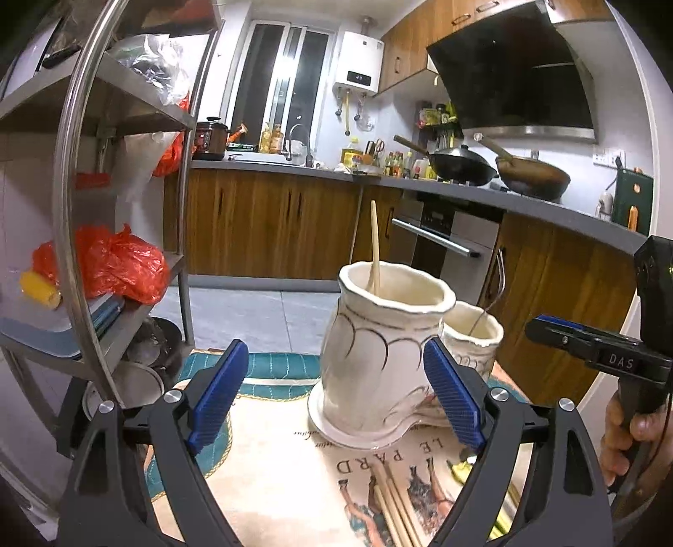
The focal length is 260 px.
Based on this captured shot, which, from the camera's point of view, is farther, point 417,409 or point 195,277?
point 195,277

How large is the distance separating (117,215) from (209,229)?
0.67 metres

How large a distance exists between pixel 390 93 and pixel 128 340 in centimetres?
214.6

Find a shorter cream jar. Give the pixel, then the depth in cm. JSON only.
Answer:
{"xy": [473, 341], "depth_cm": 18.1}

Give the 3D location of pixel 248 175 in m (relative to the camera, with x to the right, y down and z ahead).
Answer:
(-0.482, -0.570, 1.346)

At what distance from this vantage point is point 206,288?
1.52m

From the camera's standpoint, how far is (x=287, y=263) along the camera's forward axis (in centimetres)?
160.6

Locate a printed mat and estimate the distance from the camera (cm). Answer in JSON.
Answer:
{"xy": [274, 455], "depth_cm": 17.8}

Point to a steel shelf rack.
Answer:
[64,210]

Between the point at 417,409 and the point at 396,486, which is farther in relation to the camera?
the point at 417,409

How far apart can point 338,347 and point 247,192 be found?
4.627 feet

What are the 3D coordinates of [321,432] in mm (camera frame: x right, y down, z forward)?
(-10, 134, 193)

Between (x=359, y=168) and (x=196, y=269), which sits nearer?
(x=196, y=269)

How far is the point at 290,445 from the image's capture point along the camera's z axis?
0.19 meters

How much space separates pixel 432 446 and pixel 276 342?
1.04m

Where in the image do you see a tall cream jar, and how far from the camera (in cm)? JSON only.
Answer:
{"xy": [379, 362], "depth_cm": 15.4}

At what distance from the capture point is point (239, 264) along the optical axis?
5.004ft

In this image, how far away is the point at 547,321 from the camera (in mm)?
151

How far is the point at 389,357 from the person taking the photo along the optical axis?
153 millimetres

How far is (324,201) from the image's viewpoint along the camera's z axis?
1522 millimetres

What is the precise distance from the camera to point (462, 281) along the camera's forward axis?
2.418 feet
